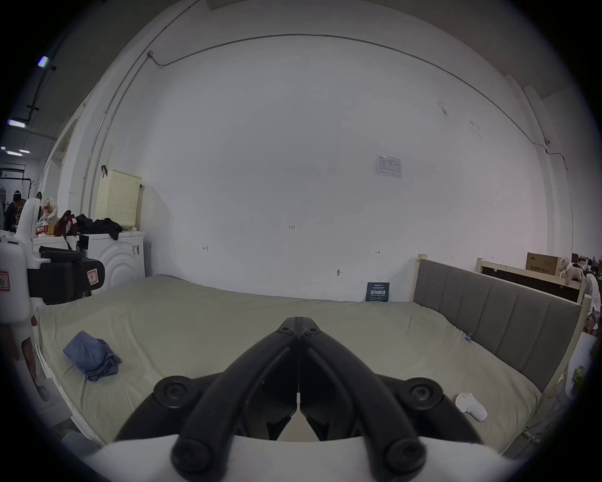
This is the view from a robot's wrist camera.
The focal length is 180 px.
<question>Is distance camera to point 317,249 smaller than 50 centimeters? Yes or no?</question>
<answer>No</answer>
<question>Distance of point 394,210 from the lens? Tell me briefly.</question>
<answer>The camera sees point 394,210 at a depth of 113.9 centimeters.</answer>
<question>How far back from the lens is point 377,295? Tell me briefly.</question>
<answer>The estimated depth of point 377,295 from the camera is 116.2 centimeters.</answer>
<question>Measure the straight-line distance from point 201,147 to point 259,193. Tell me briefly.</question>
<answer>Straight-line distance, point 201,147 to point 259,193: 67.7 centimeters.</answer>
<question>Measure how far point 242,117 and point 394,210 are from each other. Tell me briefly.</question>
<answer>From point 242,117 to point 394,210 it is 135.3 centimeters.</answer>
